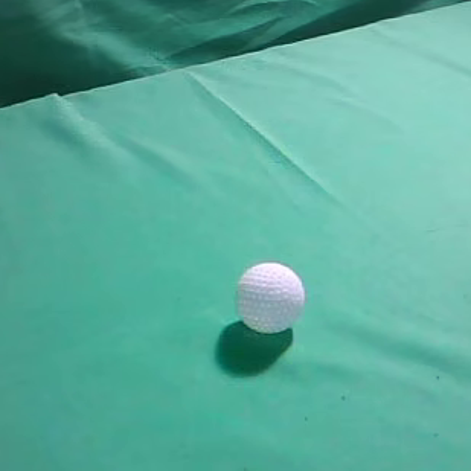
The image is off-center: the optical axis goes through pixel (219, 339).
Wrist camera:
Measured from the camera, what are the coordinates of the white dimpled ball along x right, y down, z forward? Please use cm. (2.9, -2.7, 41.1)
